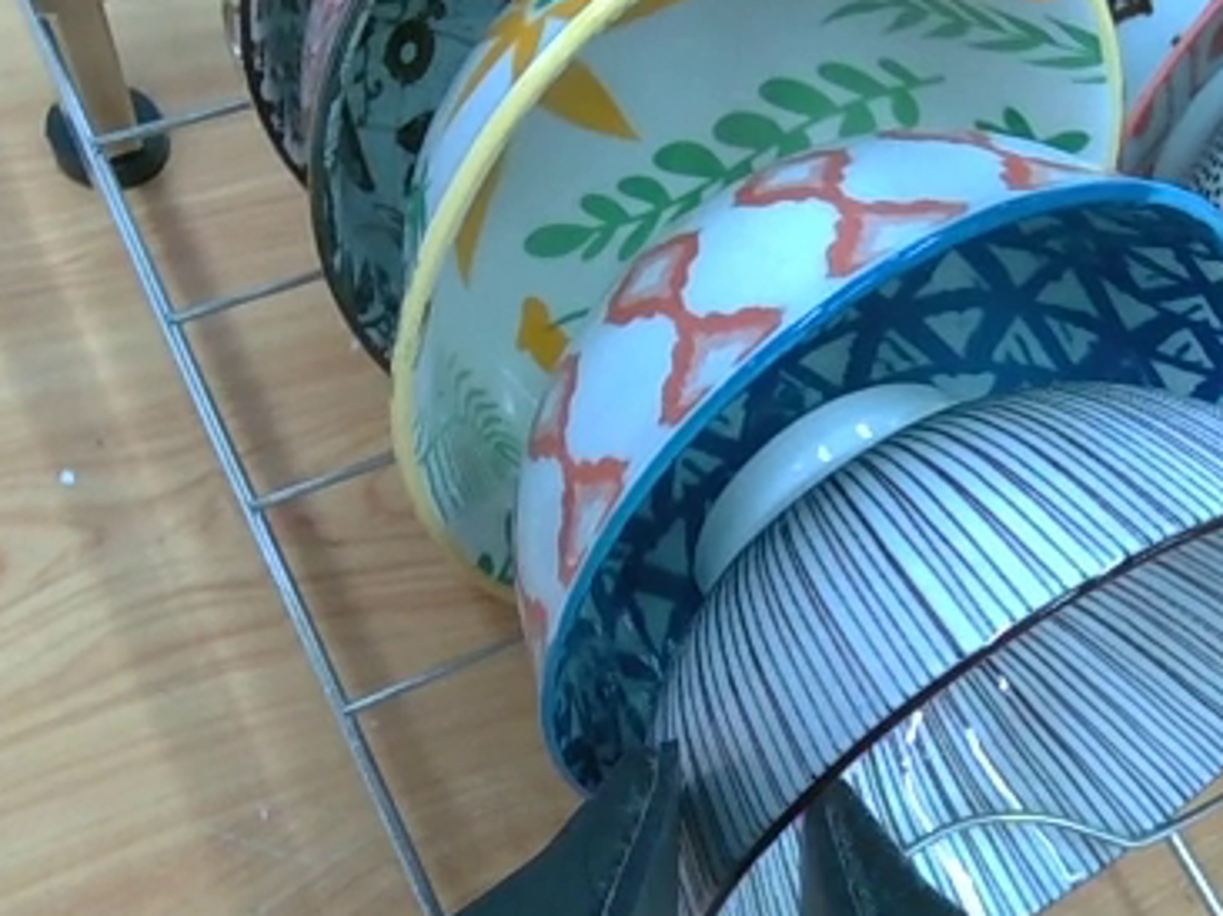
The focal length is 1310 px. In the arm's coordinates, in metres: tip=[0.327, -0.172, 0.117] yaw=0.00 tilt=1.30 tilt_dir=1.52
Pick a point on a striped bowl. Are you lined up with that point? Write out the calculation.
Striped bowl: pixel (1054, 600)
Where the gripper would land, going straight down: (738, 792)
Error right in the image ~ 0.024 m
Error up in the image ~ 0.012 m
Image right, in the arm's axes = (cos(yaw), sin(yaw)) = (cos(0.00), sin(0.00)) = (1.000, 0.000)
Image up, in the arm's axes = (-sin(yaw), cos(yaw)) = (0.000, 1.000)
Move = error right * image right + error up * image up = 0.024 * (1.000, 0.000) + 0.012 * (0.000, 1.000) = (0.024, 0.012) m
Target = tip + move = (0.327, -0.172) + (0.024, 0.012) = (0.351, -0.160) m
Distance to move = sqrt(0.024**2 + 0.012**2) = 0.027 m
Lined up (within 0.02 m)? 0.027 >= 0.02, so no
